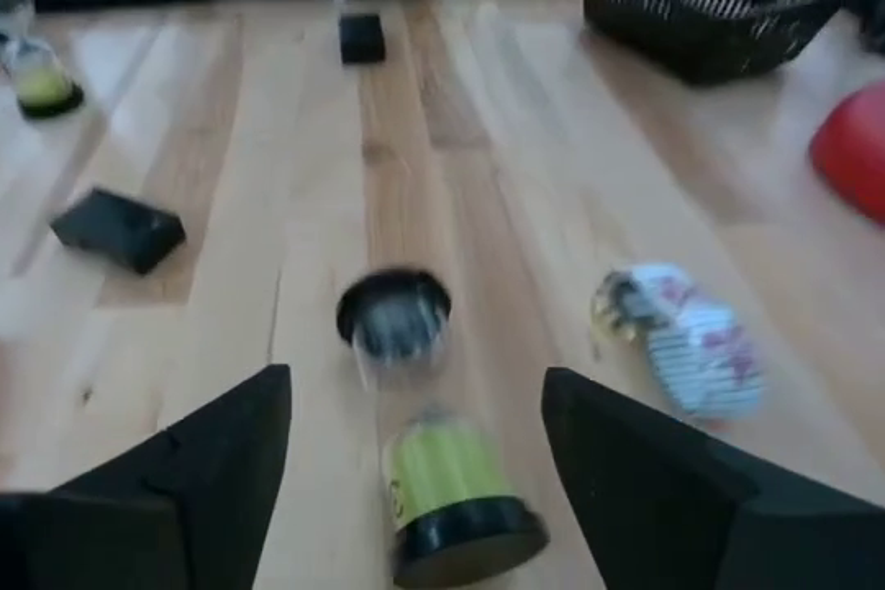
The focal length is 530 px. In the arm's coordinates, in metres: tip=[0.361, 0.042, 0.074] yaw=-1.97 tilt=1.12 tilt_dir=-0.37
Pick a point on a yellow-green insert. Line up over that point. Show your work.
Yellow-green insert: pixel (418, 444)
Spot straight below the gripper: (419, 498)
Error right in the picture ≈ 0.001 m
Error up in the picture ≈ 0.018 m
Picture right, in the arm's axes = (cos(yaw), sin(yaw)) = (cos(-1.97), sin(-1.97)) = (-0.389, -0.921)
Picture up, in the arm's axes = (-sin(yaw), cos(yaw)) = (0.921, -0.389)
Move = error right × picture right + error up × picture up = 0.001 × (-0.389, -0.921) + 0.018 × (0.921, -0.389) = (0.016, -0.008) m
New position = tip + move = (0.361, 0.042) + (0.016, -0.008) = (0.377, 0.034) m
Distance to move = √(0.016² + (-0.008)²) = 0.018 m
Lined up before the move (within 0.02 m)? 0.018 < 0.02, so yes
